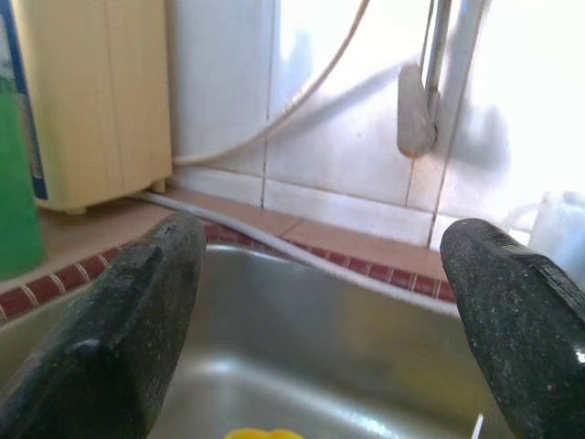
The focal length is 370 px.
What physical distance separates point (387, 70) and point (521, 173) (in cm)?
15.0

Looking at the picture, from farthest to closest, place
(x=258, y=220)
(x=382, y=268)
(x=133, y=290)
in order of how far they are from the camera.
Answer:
1. (x=258, y=220)
2. (x=382, y=268)
3. (x=133, y=290)

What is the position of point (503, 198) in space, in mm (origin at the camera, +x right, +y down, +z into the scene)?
(190, -13, 329)

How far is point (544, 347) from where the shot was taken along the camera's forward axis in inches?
2.45

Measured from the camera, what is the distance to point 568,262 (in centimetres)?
26.7

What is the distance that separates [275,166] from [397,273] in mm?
183

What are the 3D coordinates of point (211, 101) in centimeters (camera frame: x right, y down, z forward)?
(-9.4, -13.0, 42.9)

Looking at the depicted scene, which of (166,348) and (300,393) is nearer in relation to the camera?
(166,348)

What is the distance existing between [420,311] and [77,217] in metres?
0.33

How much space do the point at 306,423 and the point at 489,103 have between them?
13.03 inches

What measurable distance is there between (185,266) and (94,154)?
0.31 metres

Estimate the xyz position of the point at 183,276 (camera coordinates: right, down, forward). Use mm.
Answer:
(-24, 14, 82)

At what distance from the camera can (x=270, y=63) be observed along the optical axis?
38.9 centimetres

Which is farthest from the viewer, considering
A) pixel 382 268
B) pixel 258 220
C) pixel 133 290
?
pixel 258 220

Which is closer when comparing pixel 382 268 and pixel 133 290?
pixel 133 290

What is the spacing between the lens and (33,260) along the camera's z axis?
10.51 inches

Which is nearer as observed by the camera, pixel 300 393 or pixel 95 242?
pixel 95 242

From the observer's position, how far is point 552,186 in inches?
12.25

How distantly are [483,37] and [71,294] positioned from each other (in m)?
0.38

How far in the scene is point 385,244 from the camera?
0.37m

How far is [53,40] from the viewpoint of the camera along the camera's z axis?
28.6 centimetres

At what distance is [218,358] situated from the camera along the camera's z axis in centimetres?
37.5

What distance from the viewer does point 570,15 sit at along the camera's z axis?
278mm
